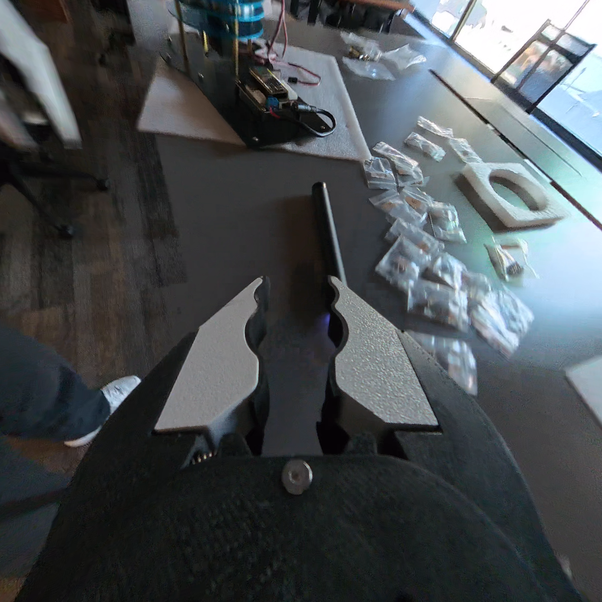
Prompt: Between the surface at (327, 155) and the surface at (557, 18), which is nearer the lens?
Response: surface at (327, 155)

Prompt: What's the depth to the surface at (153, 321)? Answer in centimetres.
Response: 121.5

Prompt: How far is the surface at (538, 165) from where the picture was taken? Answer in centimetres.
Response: 45.2

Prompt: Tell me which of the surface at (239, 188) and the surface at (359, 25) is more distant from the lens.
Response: surface at (359, 25)

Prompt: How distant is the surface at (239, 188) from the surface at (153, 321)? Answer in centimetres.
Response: 116.6

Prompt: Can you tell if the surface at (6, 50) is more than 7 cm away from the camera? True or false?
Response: True

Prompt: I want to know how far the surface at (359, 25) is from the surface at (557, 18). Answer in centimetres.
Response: 205.3

